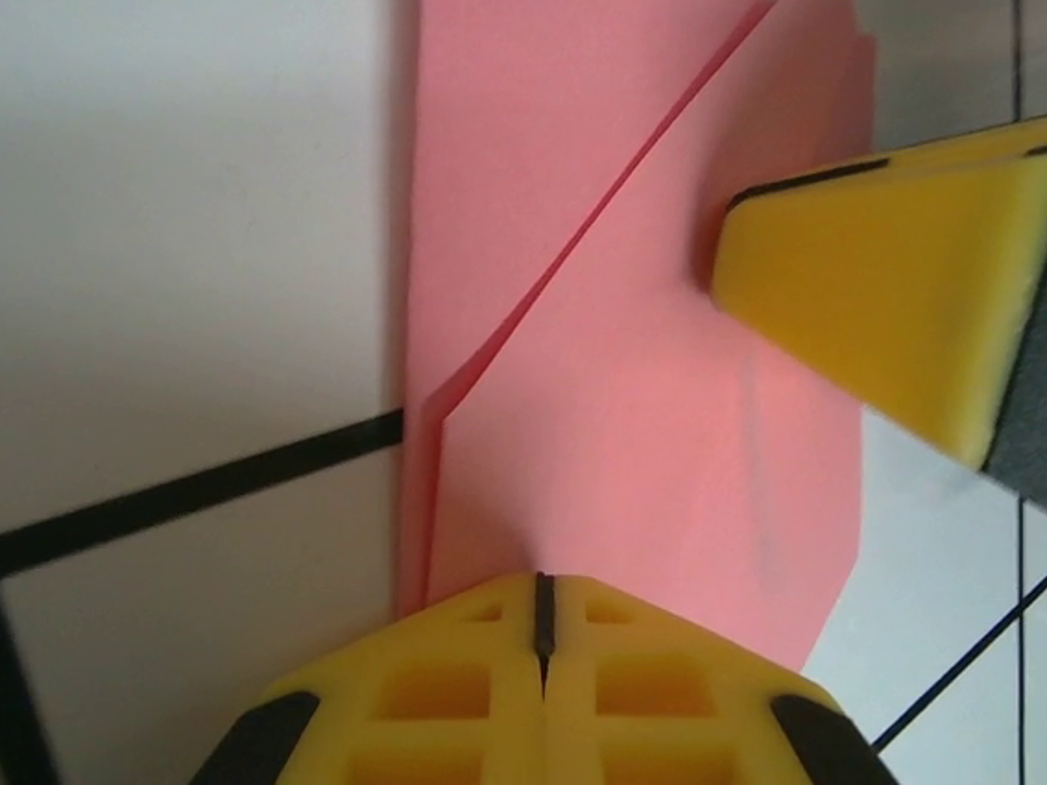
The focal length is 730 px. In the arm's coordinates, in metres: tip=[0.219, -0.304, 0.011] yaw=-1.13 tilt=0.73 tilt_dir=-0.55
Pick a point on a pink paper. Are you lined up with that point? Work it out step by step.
Pink paper: pixel (637, 444)
Spot straight below the gripper: (530, 603)
Error right in the image ~ 0.018 m
Error up in the image ~ 0.019 m
Image right, in the arm's axes = (cos(yaw), sin(yaw)) = (cos(-1.13), sin(-1.13)) = (0.427, -0.904)
Image up, in the arm's axes = (-sin(yaw), cos(yaw)) = (0.904, 0.427)
Move = error right * image right + error up * image up = 0.018 * (0.427, -0.904) + 0.019 * (0.904, 0.427) = (0.025, -0.008) m
New position = tip + move = (0.219, -0.304) + (0.025, -0.008) = (0.244, -0.312) m
Distance to move = sqrt(0.025**2 + (-0.008)**2) = 0.026 m
Lined up (within 0.02 m)? 0.026 >= 0.02, so no
